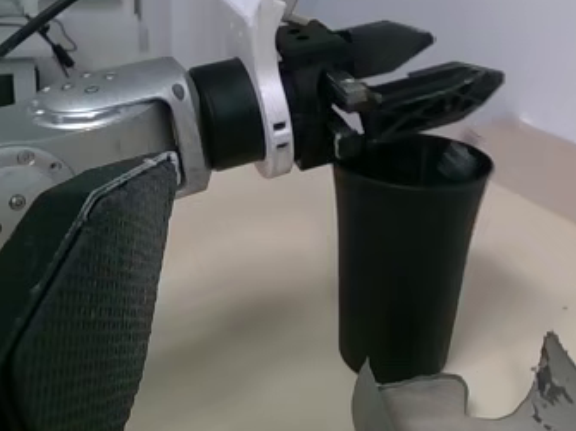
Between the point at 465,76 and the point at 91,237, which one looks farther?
the point at 465,76

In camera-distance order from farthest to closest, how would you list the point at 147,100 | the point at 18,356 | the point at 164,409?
the point at 164,409 > the point at 147,100 > the point at 18,356

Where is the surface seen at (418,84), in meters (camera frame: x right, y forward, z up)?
(0.060, 0.306, 0.060)

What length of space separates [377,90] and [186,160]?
0.301 feet

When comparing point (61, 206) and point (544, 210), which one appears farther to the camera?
point (544, 210)

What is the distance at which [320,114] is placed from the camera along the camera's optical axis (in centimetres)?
29.6

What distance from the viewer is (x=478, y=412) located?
337mm

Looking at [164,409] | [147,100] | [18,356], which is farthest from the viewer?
[164,409]

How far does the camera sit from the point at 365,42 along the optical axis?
1.014 ft

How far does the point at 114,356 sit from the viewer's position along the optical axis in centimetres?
8.1

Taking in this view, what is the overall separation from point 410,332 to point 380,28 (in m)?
0.153

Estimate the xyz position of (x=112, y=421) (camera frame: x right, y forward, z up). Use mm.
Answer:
(-20, 81, -23)

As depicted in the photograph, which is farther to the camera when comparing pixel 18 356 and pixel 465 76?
pixel 465 76

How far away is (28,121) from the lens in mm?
252

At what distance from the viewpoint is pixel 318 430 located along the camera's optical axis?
0.327 meters

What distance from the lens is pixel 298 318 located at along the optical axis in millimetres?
409

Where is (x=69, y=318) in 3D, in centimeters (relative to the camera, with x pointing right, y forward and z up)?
(-2.2, 7.1, -1.0)

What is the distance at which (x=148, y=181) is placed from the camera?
9.3 centimetres

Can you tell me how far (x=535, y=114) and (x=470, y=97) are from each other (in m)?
0.500

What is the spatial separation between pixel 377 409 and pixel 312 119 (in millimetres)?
128

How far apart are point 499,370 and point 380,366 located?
0.215 ft

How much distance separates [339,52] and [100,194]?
0.230 metres

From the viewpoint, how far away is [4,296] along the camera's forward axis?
67 millimetres
